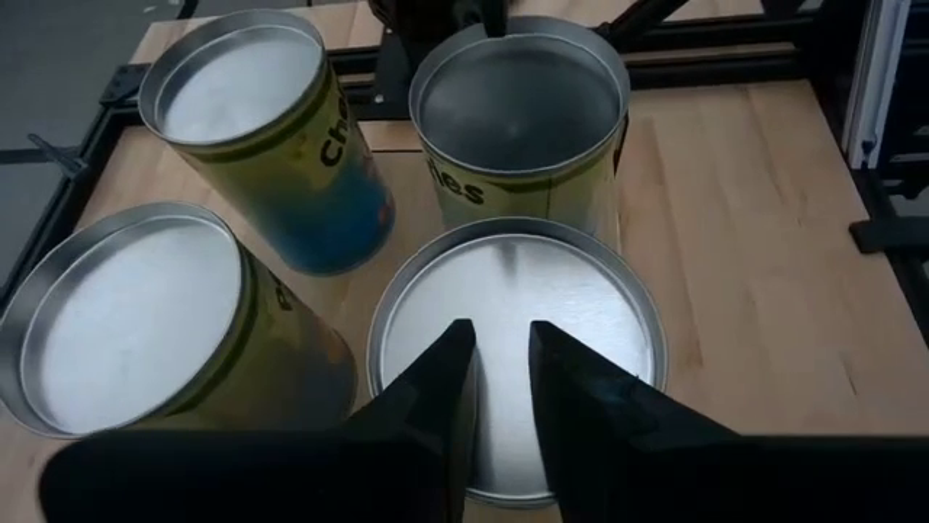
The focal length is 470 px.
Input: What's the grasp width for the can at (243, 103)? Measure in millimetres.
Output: 61 millimetres.
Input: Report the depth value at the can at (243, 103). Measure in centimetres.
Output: 16.0 centimetres.
